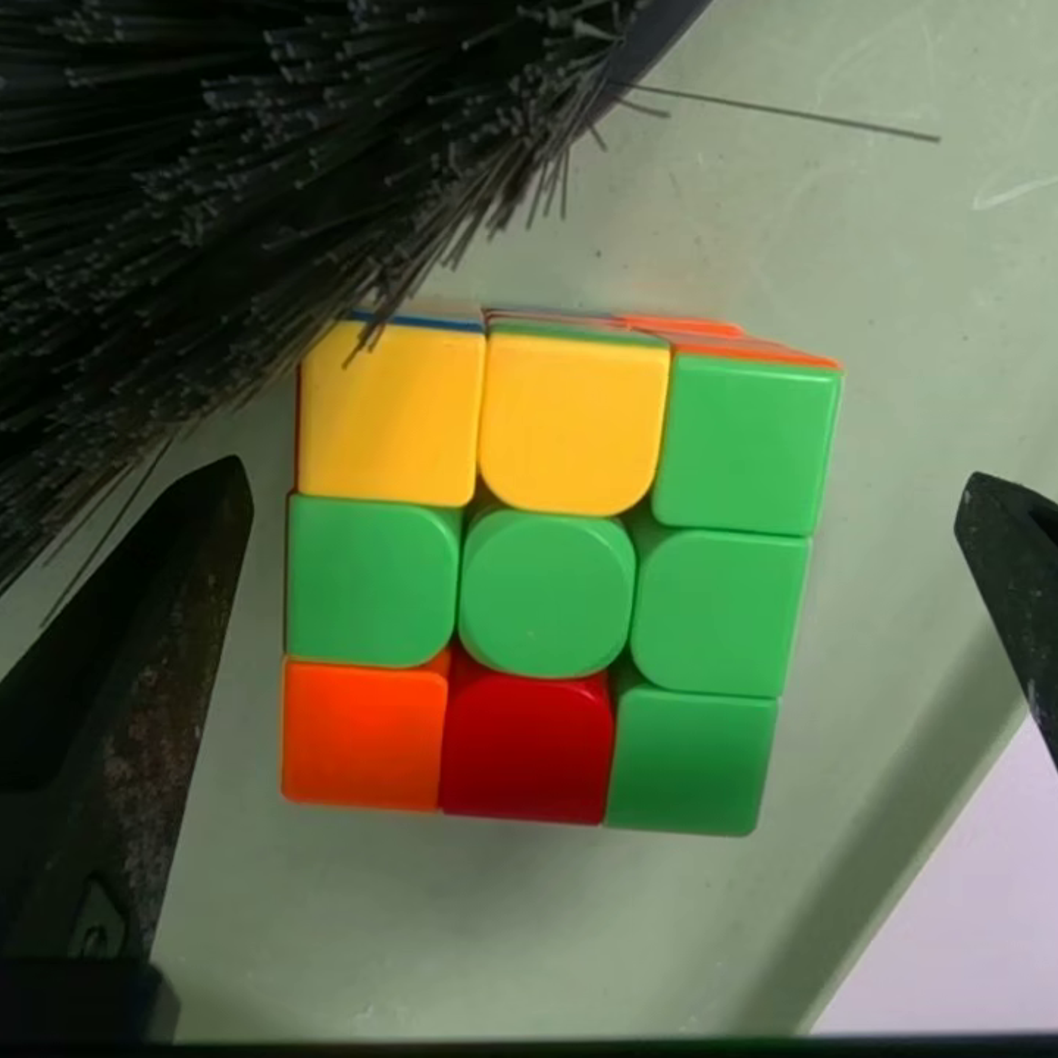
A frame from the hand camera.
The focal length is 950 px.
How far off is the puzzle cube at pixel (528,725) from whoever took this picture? 10.5 centimetres
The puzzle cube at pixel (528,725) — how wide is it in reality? 1.9 centimetres
